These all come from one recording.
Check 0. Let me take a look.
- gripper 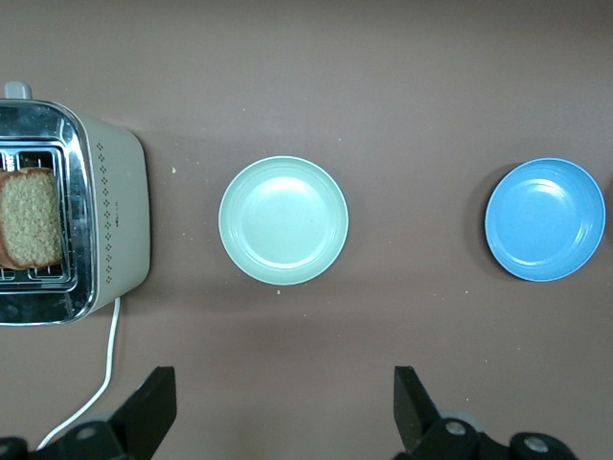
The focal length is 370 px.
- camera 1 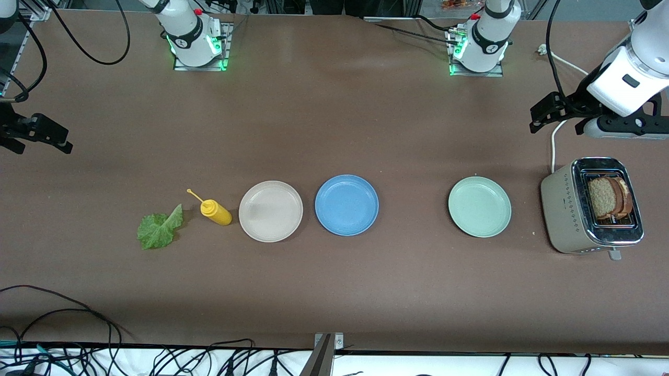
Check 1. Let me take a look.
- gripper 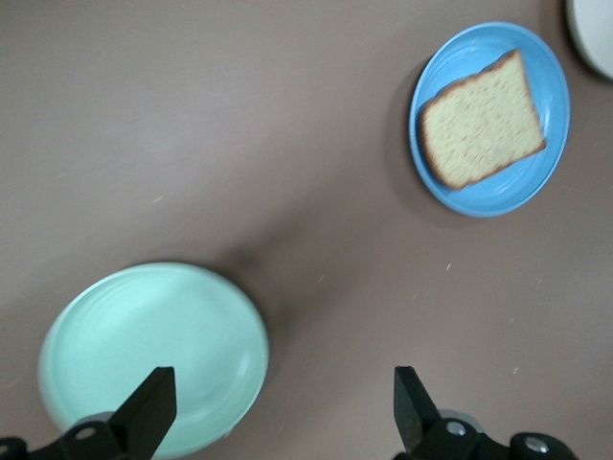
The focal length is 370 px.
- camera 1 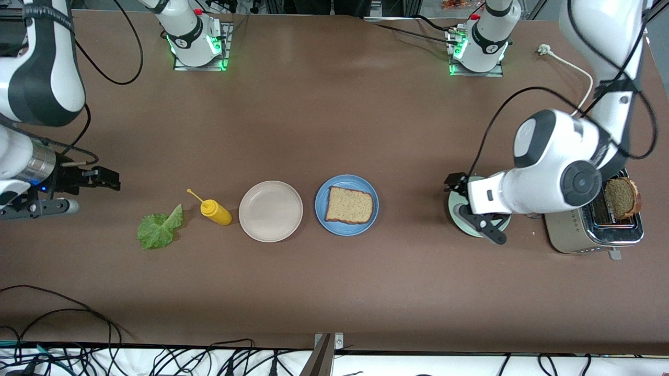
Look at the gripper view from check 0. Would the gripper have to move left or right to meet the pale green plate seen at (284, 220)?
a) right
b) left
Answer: b)
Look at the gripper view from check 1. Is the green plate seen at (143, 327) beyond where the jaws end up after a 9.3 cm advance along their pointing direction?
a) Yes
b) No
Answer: a)
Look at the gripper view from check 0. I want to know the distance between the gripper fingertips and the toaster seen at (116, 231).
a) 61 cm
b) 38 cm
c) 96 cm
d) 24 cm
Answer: b)
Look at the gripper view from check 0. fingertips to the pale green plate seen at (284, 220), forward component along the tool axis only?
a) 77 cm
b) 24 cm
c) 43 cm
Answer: c)
